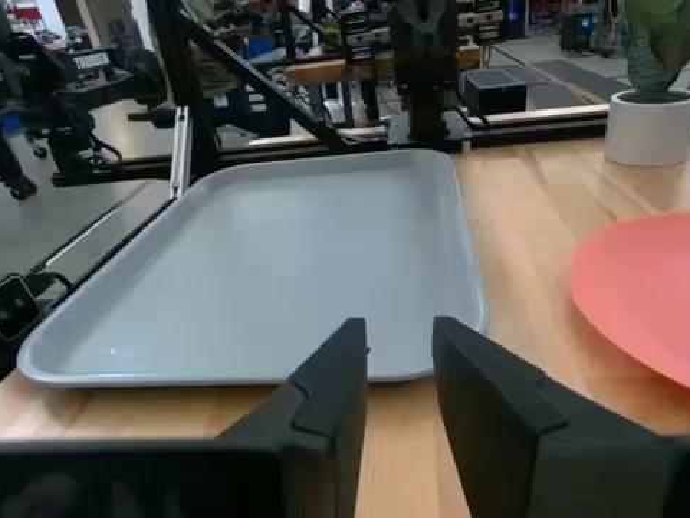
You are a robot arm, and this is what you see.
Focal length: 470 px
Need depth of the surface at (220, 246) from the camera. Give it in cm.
That's 52.2 cm.
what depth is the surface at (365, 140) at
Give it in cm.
Close to 73.0 cm.
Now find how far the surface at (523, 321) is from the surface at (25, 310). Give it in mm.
Somewhere around 404 mm.
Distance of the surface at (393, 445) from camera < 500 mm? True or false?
true
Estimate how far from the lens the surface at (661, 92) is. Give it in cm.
It's 53.2 cm away.
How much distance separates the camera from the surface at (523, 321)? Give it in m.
0.337 m or so.
